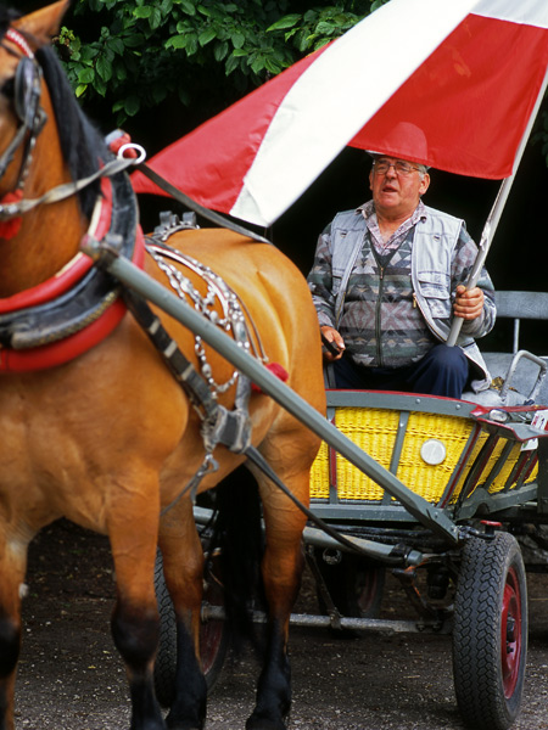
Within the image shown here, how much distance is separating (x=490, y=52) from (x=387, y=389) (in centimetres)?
139

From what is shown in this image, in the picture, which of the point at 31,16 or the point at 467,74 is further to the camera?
the point at 467,74

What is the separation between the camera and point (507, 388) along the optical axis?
8.80 m

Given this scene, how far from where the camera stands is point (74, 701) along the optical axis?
7758 mm

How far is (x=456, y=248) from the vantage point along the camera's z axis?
27.3 ft

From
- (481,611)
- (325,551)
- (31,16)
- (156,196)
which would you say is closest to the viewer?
(31,16)

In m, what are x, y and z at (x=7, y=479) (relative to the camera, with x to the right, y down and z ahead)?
(-0.63, 0.27, 5.11)

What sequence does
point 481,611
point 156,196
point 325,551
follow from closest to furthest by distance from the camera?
point 481,611, point 325,551, point 156,196

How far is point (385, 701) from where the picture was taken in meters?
7.89

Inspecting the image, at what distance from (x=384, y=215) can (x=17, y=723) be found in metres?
2.52

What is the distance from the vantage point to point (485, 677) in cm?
705

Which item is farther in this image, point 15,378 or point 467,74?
point 467,74

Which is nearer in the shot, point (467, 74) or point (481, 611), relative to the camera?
point (481, 611)

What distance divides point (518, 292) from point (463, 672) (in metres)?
3.77

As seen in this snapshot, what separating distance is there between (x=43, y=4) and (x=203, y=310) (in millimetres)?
5693

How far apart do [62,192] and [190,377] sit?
29.3 inches

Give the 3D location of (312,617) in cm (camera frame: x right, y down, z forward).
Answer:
(14, 90, 766)

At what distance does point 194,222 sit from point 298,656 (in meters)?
2.65

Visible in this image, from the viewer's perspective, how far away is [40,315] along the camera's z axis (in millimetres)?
4656

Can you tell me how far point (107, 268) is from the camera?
4680 millimetres

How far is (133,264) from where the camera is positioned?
4812 mm

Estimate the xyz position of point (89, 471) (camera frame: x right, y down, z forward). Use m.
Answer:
(-0.43, 0.25, 5.02)

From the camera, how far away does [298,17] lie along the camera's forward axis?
9.95 m
